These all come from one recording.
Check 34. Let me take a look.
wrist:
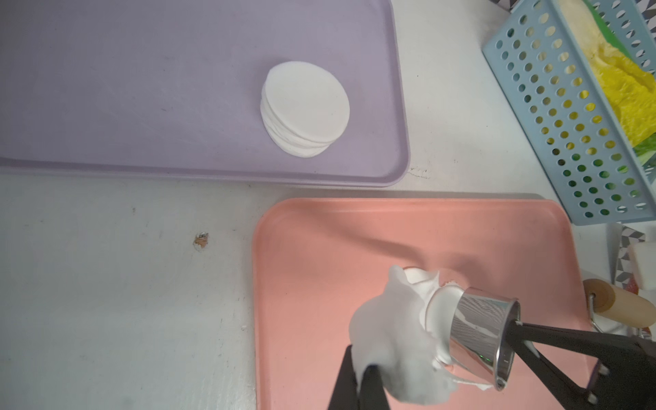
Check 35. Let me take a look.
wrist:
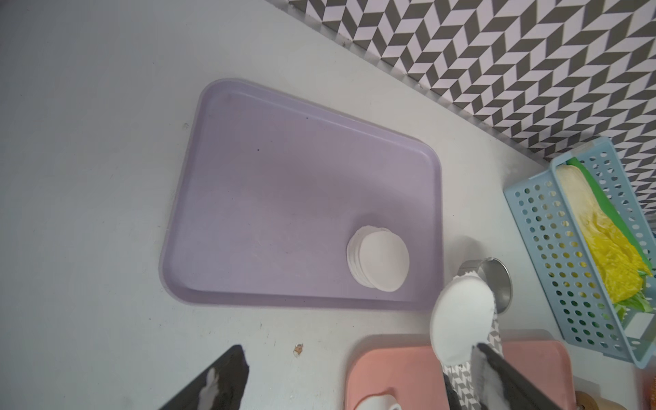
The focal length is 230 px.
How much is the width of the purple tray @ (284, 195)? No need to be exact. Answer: 10 inches
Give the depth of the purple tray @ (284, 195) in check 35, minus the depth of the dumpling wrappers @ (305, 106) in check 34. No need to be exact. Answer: 4 inches
